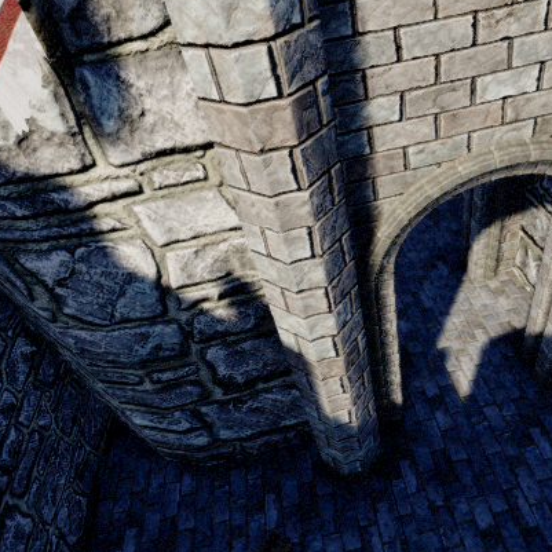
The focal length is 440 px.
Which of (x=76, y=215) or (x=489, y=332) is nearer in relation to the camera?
(x=76, y=215)

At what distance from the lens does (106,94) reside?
257 cm

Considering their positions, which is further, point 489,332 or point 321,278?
point 489,332

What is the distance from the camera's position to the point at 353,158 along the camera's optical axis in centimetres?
283

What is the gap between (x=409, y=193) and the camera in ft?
9.84

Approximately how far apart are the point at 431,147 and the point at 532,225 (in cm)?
357

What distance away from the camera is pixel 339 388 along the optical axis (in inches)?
140

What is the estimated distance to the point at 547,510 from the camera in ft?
13.1

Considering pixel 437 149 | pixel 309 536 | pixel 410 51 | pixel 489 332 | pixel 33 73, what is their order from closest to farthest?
1. pixel 33 73
2. pixel 410 51
3. pixel 437 149
4. pixel 309 536
5. pixel 489 332

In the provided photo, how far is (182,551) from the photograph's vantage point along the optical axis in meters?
4.69

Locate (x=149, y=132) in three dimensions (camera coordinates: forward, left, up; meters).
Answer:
(2.71, 0.72, 0.84)

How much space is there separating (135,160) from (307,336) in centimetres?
158

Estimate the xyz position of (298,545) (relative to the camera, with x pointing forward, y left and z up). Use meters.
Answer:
(4.41, -0.25, -2.67)

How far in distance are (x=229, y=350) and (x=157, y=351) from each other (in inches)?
23.4

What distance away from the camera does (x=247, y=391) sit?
14.6ft

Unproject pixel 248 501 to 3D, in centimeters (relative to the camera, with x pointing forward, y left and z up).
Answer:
(487, 26, -243)

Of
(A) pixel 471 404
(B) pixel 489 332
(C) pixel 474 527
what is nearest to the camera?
(C) pixel 474 527

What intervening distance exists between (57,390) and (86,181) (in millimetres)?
3161

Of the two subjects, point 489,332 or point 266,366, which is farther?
point 489,332

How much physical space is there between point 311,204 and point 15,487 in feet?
12.7

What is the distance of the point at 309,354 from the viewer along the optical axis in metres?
3.27

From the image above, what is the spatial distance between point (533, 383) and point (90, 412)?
536 cm

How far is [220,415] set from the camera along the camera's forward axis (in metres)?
4.66
